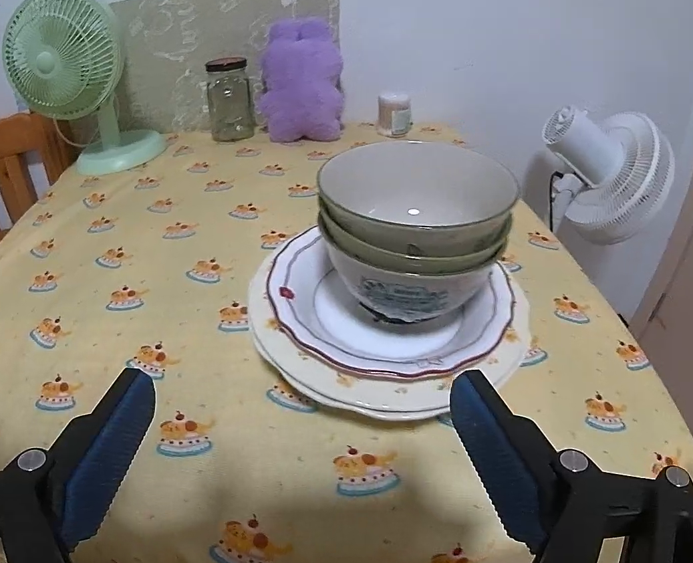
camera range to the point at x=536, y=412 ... 261 millimetres
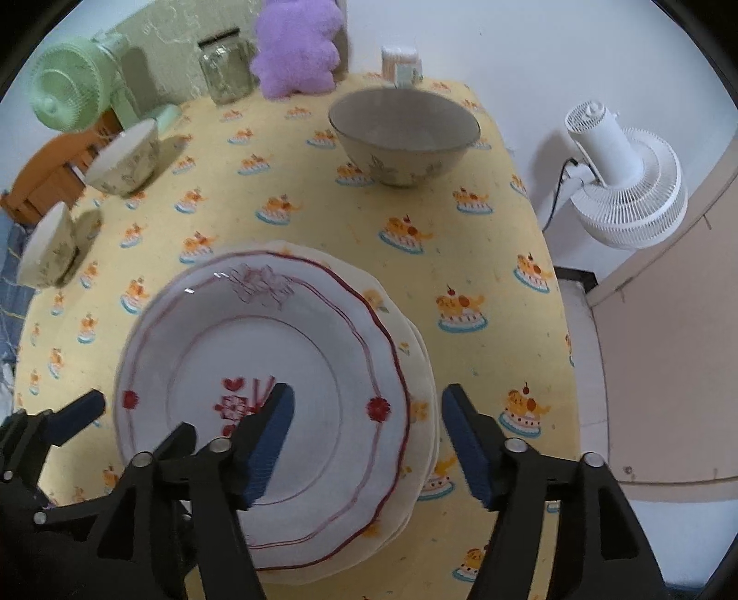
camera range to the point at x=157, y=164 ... 283 millimetres
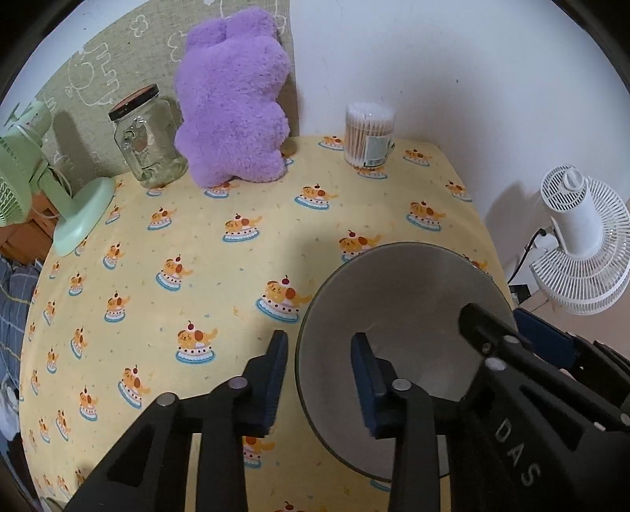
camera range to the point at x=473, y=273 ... 119 millimetres
